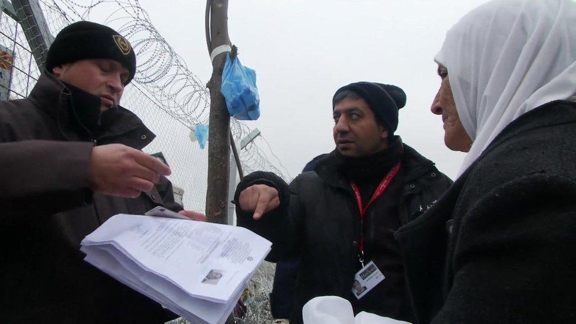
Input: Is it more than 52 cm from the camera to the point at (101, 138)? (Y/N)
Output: Y.
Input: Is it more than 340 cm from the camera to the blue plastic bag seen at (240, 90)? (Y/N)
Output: N.
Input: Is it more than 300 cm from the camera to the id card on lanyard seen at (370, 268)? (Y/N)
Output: N.
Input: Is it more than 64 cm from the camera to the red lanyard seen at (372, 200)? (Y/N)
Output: Y.
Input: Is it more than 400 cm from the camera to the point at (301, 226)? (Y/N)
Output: N.
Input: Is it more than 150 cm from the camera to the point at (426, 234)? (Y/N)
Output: N.
